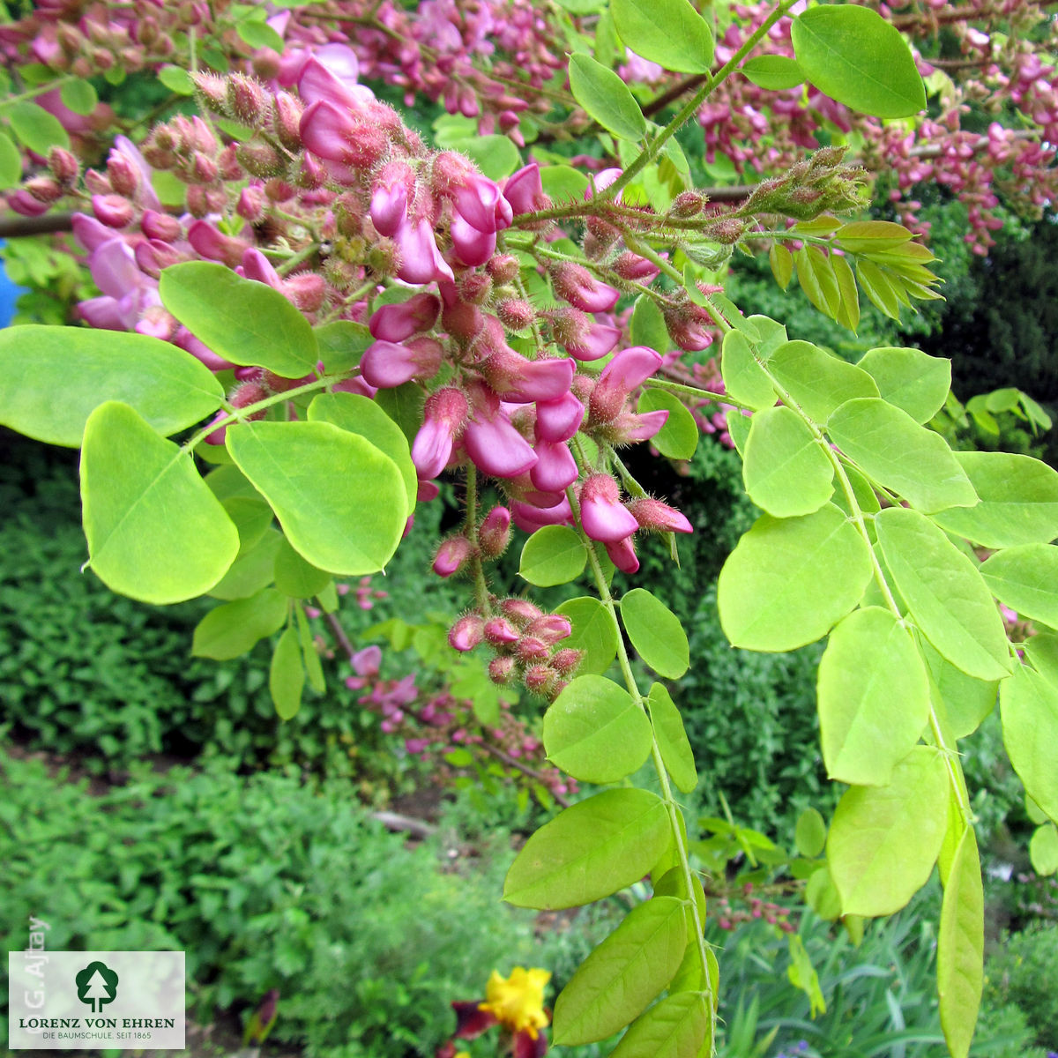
[request] How far into the scene is the pink flower located at (438, 432), counting from the camera? Tell me briefly.
[reply] The camera is separated from the pink flower located at (438, 432) by 0.209 m.
[request] Along the viewing direction, how far away is pixel (270, 480)? Tell me briefly.
[reply] From the lens, pixel (270, 480) is about 0.190 m away.
[request] hey which is further back, pixel (108, 216) or pixel (792, 620)
Tell me briefly.
[reply] Given pixel (108, 216) and pixel (792, 620), the farther one from the lens is pixel (108, 216).
[request] Depth reading at pixel (404, 328)? Tell me briefly.
[reply] The camera is separated from pixel (404, 328) by 0.210 m.
[request] Roughly how far is pixel (792, 620) from the pink flower located at (438, 432) in the actual scene? Tell me briefly.
[reply] As the crow flies, pixel (792, 620) to the pink flower located at (438, 432) is 0.081 m.
[request] Report the point-to-point distance between pixel (270, 480) and pixel (108, 216). Tell me briefly.
[reply] The actual distance between pixel (270, 480) and pixel (108, 216) is close to 0.099 m.
